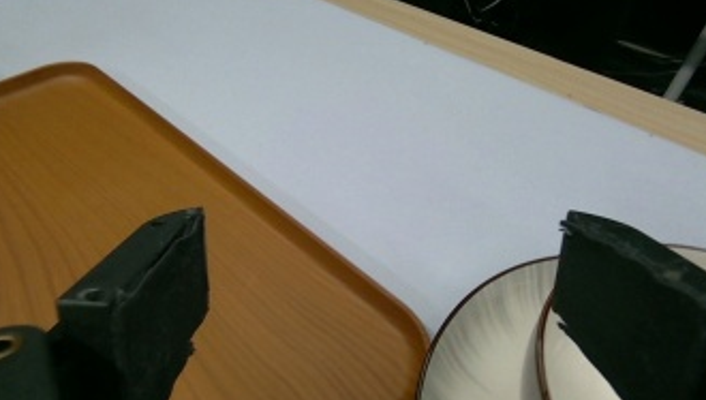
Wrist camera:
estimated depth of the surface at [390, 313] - 22.4 cm.
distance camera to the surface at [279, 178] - 30.0 cm.
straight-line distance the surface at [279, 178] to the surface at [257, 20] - 23.3 cm.
